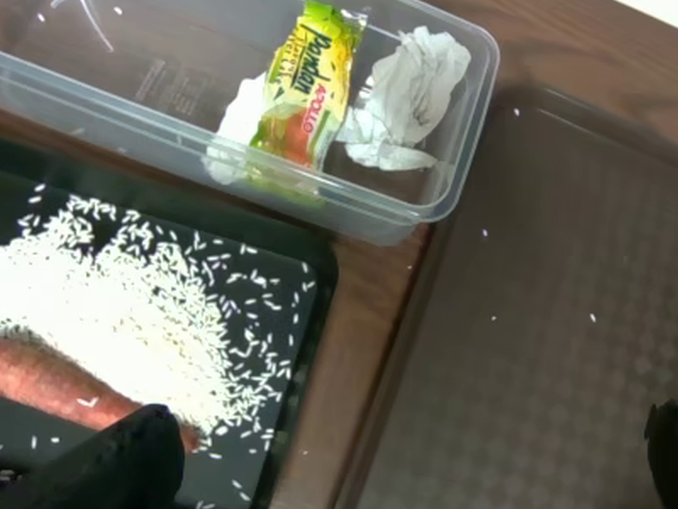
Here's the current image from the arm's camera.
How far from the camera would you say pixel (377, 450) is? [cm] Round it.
35 centimeters.

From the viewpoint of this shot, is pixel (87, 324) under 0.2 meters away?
No.

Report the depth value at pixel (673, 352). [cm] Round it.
38 centimeters.

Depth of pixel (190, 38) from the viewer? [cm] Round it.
41 centimeters.

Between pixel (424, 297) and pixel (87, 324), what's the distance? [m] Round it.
0.21 meters.

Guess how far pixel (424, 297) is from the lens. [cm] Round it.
37 centimeters.

